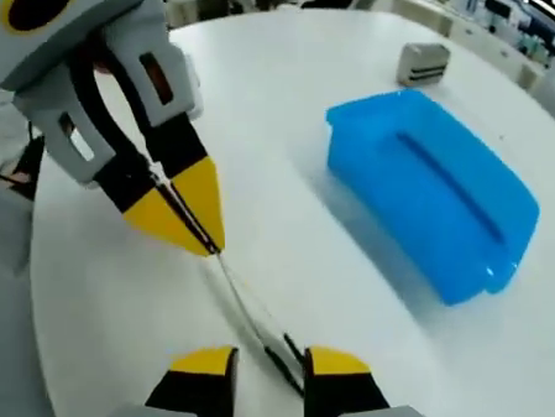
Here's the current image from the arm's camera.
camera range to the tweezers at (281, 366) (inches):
5
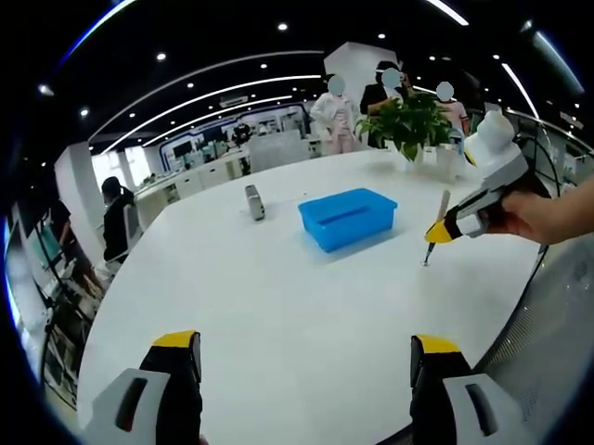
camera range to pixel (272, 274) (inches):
12
